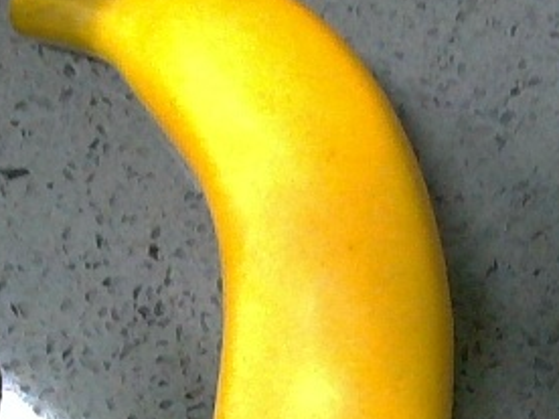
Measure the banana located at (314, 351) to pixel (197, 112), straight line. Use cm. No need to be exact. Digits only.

4

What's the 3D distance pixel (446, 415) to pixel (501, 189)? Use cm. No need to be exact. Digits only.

6

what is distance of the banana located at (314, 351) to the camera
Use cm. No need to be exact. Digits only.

12

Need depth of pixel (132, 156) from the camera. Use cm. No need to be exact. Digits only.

16

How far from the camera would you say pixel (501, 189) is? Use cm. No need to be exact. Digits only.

16

